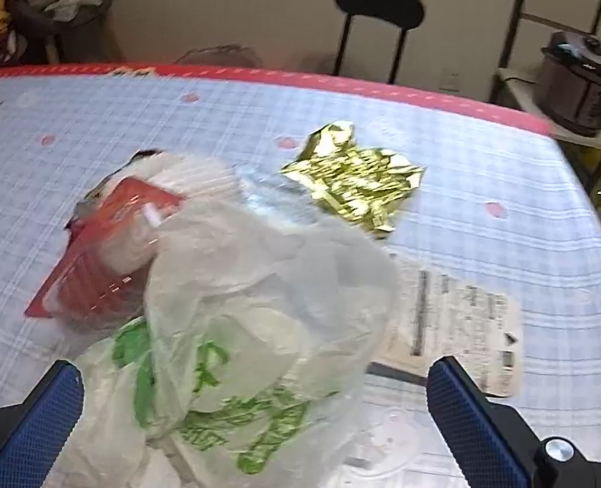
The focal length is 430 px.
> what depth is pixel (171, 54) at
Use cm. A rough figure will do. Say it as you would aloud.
one hundred thirty-seven centimetres
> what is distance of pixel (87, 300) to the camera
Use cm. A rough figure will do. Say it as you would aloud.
twenty-six centimetres
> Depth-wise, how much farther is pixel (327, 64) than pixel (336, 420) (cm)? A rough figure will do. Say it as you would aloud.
one hundred seven centimetres
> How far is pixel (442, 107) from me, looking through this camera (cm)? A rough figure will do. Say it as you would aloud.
fifty-nine centimetres
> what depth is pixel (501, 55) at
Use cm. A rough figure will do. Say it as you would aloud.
one hundred twenty-nine centimetres
